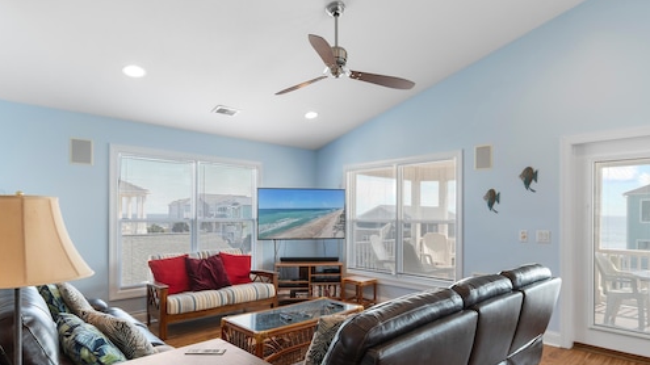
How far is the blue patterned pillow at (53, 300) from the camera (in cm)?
254.1
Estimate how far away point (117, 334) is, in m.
1.99
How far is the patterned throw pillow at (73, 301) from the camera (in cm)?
254.5
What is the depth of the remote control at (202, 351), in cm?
168.5
